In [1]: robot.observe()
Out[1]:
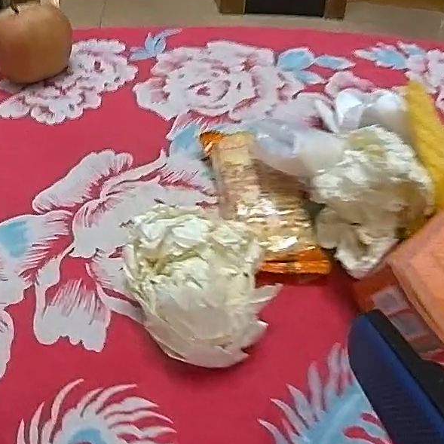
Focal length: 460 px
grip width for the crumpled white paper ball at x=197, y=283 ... 2.1 inches
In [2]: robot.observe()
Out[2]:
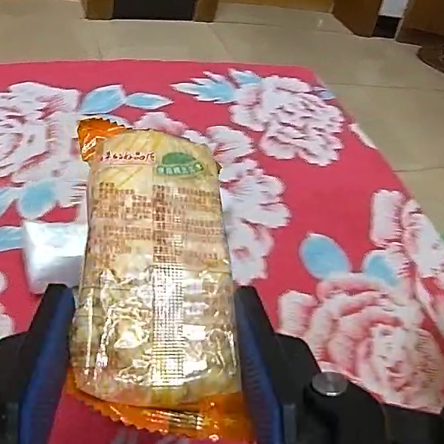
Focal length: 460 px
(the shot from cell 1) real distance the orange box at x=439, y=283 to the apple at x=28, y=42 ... 12.0 inches
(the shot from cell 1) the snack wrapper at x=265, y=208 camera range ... 9.0 inches
